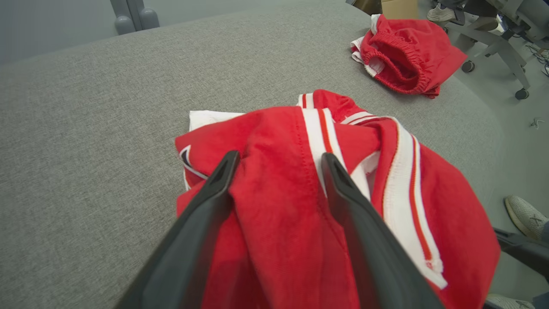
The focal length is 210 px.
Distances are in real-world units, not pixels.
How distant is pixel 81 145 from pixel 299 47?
26.0cm

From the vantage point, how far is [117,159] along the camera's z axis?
6.02 inches

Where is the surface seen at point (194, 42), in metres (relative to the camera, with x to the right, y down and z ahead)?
(-0.093, -0.121, 0.242)

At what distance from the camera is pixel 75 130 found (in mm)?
158

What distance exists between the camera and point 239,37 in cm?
26.7

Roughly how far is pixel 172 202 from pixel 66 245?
0.065 meters

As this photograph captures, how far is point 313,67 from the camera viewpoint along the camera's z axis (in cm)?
26.6

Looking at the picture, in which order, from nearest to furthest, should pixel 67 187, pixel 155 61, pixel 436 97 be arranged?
pixel 67 187 → pixel 155 61 → pixel 436 97

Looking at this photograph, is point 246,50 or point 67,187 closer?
point 67,187

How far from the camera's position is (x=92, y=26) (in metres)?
0.404

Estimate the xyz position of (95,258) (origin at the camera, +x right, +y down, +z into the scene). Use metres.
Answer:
(-0.109, 0.068, 0.122)

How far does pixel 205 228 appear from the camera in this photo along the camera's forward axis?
0.070m

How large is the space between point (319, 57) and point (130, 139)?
0.788 ft

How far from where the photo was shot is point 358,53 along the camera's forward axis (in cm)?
29.3

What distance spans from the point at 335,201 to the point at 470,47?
1.683 m

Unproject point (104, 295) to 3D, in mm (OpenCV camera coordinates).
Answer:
(-98, 86, 114)

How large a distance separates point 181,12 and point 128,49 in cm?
34.8

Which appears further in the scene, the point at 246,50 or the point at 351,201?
the point at 246,50

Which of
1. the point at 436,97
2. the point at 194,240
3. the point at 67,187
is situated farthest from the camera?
the point at 436,97

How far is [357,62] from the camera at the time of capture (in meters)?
0.296

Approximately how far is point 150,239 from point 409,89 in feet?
1.033

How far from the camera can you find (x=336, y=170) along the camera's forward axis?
0.310 feet
